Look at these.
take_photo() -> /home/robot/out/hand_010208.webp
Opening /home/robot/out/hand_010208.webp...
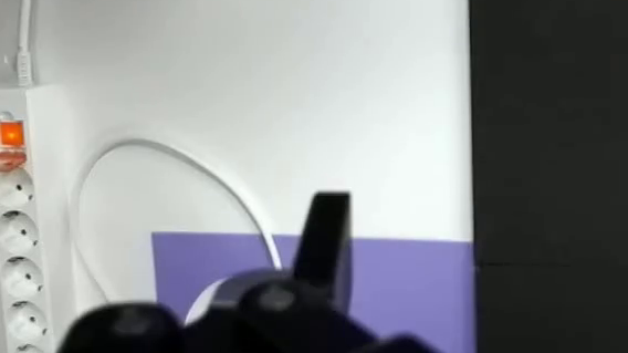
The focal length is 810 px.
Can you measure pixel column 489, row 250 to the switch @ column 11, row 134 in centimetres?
42
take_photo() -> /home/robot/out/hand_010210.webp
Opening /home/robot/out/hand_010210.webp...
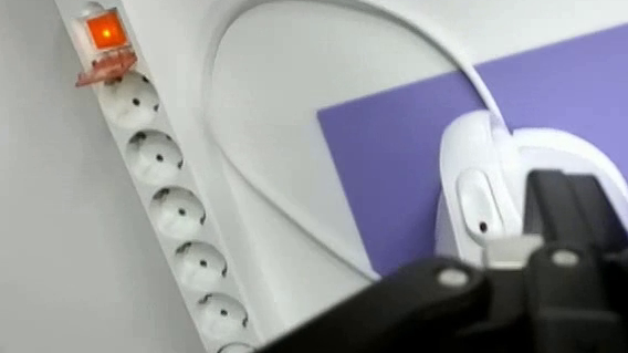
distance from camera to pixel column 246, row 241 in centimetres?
61
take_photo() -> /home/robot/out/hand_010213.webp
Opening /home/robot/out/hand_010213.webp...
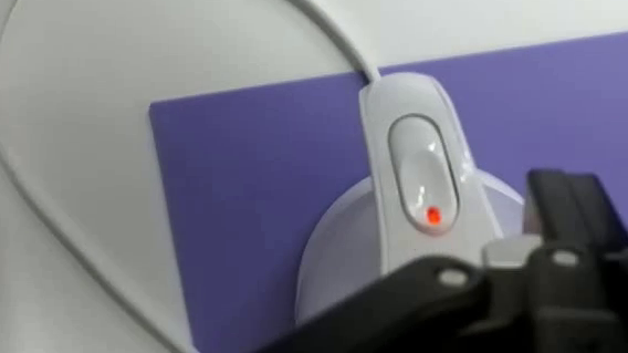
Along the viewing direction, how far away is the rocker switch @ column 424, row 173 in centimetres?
24
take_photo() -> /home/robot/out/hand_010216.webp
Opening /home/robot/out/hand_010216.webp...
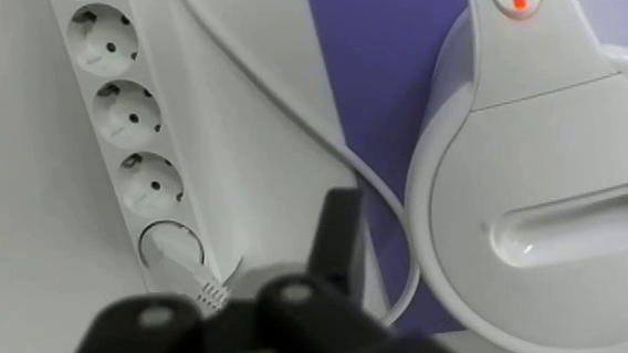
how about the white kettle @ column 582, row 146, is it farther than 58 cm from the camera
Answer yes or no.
no
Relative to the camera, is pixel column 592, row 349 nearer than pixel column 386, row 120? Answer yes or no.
yes
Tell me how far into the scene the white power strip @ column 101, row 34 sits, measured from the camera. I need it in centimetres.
47
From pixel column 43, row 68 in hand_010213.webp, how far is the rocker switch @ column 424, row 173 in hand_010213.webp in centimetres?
24
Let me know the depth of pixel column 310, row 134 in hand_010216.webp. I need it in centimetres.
48
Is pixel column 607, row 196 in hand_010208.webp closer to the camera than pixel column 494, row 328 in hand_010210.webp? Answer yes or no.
no
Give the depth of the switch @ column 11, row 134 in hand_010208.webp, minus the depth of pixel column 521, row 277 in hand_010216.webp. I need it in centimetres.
45
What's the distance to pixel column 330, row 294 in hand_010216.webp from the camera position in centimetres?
12
